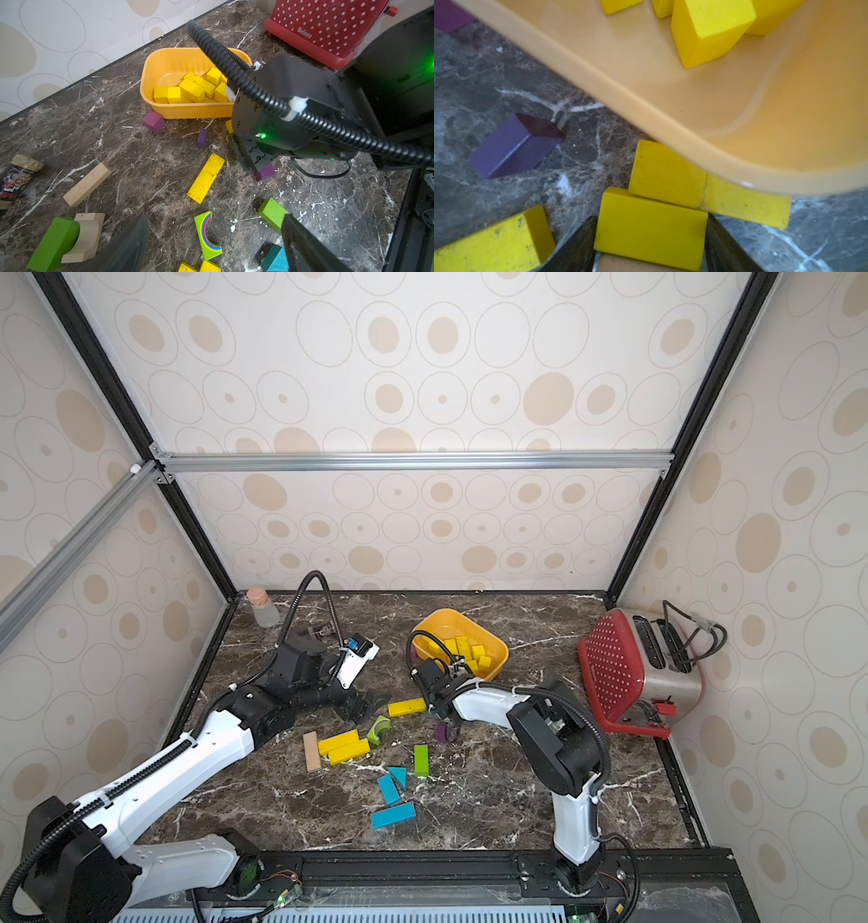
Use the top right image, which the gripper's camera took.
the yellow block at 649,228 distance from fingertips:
0.5 inches
